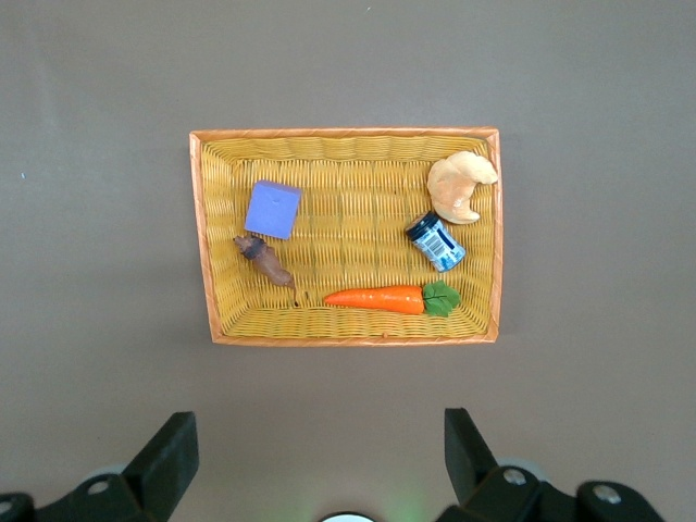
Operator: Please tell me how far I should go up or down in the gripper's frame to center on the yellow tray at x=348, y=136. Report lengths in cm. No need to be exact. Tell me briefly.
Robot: Go 17 cm up.
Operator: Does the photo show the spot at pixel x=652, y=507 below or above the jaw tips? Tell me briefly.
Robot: The spot at pixel x=652, y=507 appears below the jaw tips in the photo.
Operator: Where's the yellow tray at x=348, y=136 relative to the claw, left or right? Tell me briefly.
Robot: Hmm, right.
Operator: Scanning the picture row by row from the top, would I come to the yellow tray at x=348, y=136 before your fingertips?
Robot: Yep.
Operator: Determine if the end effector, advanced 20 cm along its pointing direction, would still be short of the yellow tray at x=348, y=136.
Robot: Yep
